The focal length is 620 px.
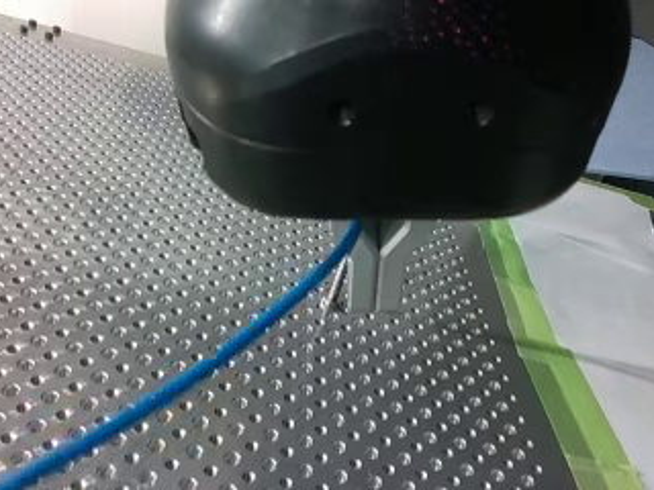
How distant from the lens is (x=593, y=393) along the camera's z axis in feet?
1.547

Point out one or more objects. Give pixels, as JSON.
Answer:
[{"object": "blue cable", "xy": [197, 372]}]

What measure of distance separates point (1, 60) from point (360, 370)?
535 mm

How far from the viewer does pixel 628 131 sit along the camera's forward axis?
3.378 ft

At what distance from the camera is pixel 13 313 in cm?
37.8

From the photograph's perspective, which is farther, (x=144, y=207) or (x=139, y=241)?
(x=144, y=207)

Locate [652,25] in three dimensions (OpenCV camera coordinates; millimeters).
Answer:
(655, -441, 1262)

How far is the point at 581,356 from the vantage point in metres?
0.510

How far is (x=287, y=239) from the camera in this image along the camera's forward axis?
53.3 centimetres

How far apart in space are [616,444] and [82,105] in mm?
573

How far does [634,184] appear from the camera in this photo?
0.955m

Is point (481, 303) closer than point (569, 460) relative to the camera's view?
No

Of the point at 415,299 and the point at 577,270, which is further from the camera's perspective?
the point at 577,270

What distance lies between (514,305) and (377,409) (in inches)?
8.30

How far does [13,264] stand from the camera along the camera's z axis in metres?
0.411

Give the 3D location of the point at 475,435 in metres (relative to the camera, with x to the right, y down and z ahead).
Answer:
(0.095, 0.123, 0.396)

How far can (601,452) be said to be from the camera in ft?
1.365

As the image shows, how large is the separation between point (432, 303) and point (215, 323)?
0.189m
